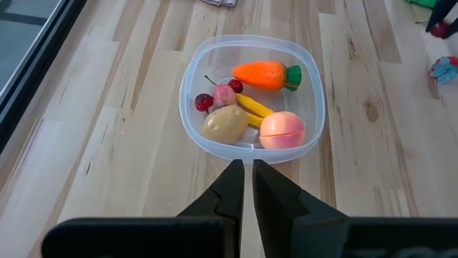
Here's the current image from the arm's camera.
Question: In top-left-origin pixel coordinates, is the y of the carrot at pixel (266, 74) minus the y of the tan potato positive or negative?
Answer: negative

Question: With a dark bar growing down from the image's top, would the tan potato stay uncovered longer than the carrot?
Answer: yes

